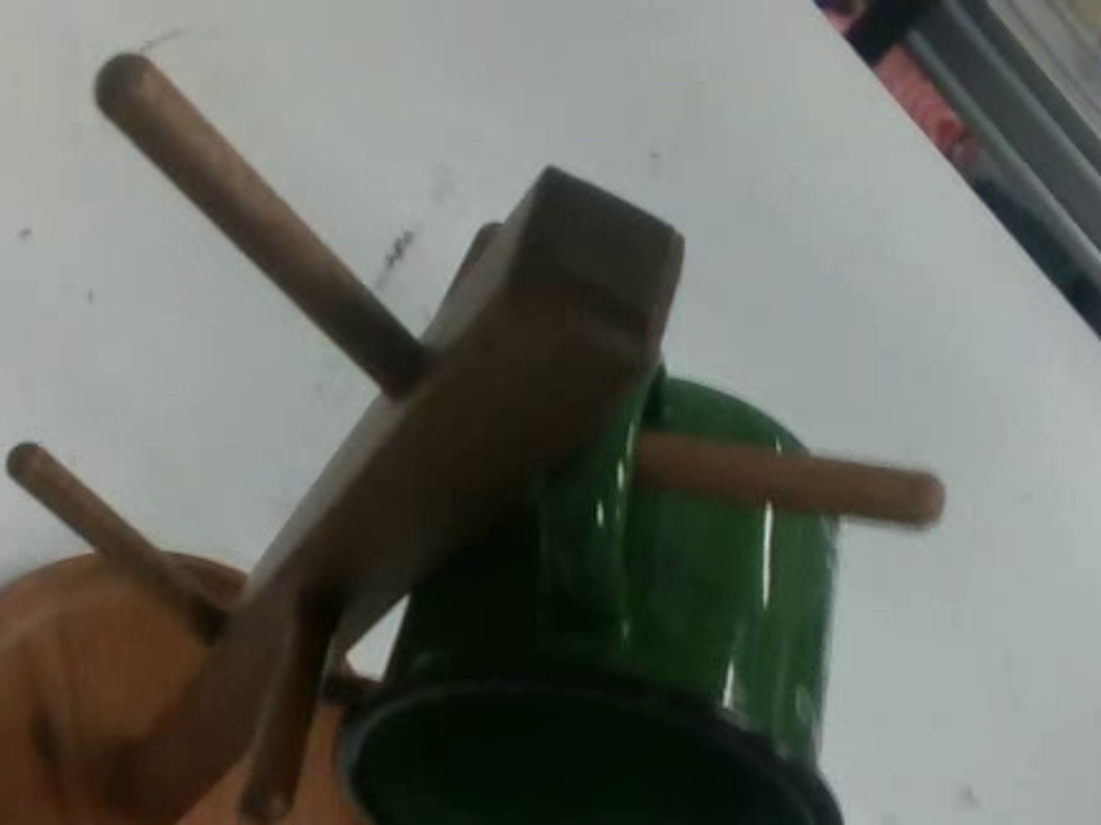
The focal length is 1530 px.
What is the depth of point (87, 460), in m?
0.51
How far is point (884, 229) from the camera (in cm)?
68.1
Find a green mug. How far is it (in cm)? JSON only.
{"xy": [587, 737], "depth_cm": 31.9}
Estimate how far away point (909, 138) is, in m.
0.71
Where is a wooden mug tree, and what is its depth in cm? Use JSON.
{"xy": [120, 737], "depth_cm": 47.4}
